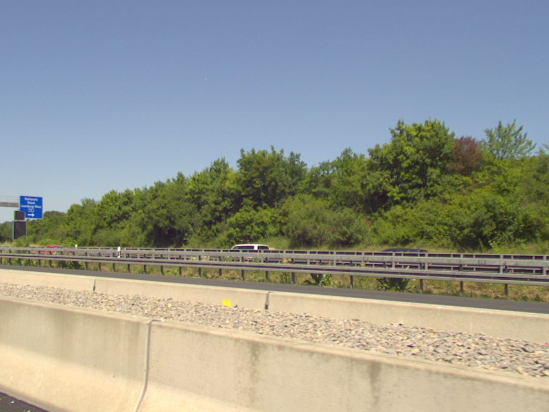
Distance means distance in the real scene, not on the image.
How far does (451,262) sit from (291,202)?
41090mm

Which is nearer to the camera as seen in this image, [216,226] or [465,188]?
[465,188]

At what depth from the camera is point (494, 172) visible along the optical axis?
153 ft

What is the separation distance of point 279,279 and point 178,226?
152ft

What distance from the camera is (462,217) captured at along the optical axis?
43.1 meters

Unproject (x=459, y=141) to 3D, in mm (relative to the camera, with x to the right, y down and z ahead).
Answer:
(15949, -5398, 48574)

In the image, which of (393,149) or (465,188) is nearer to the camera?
(465,188)

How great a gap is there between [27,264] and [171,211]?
120 feet

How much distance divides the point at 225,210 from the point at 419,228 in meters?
26.7

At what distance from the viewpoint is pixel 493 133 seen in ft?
155

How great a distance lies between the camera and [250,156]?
65.6m

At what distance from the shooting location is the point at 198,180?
7264 cm

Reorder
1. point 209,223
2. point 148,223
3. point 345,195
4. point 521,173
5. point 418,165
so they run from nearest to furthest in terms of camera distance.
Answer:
1. point 521,173
2. point 418,165
3. point 345,195
4. point 209,223
5. point 148,223

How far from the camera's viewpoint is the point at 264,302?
1428 centimetres

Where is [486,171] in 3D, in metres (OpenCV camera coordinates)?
(18.13, -2.86, 48.15)

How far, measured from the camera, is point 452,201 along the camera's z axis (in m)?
45.3

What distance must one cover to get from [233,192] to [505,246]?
31878 mm

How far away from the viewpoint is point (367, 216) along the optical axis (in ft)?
170

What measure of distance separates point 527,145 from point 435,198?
8024 millimetres

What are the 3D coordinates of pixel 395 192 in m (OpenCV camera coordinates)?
(10.89, -1.17, 49.91)

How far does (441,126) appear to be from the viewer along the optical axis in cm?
5206

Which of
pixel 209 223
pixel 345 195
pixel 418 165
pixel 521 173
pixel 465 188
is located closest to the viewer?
pixel 521 173
